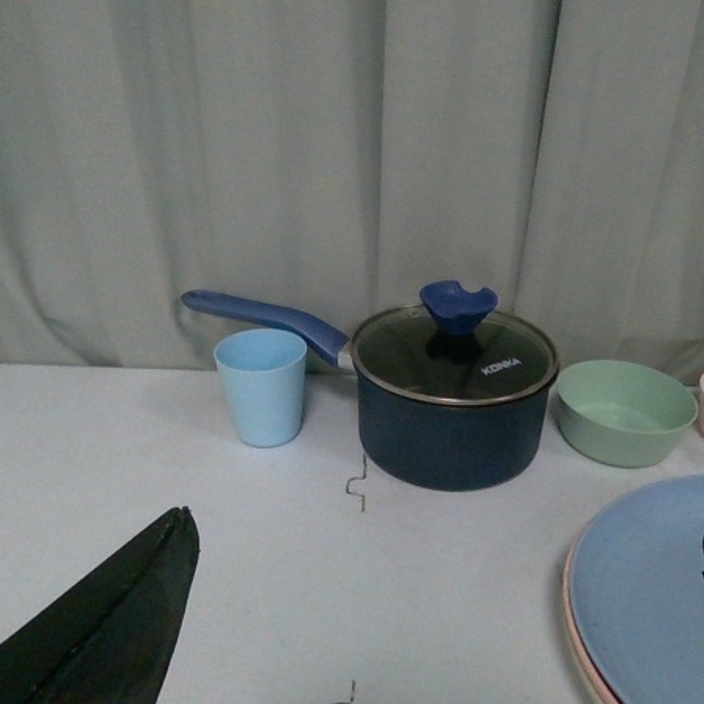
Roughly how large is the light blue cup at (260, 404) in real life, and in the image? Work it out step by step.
Real size ≈ 10.3 cm
Edges: (260, 329), (260, 446)
Size in the image = 446 - 329 = 117 px
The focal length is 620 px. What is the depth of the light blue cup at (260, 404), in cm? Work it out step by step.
Depth = focal length * real size / size in the image = 620 * 10.3 / 117 = 54.6 cm
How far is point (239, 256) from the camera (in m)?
0.55
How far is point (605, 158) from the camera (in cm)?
49.5
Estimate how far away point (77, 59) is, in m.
0.46
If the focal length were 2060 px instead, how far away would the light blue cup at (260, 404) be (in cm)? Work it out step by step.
Depth = focal length * real size / size in the image = 2060 * 10.3 / 117 = 181.4 cm
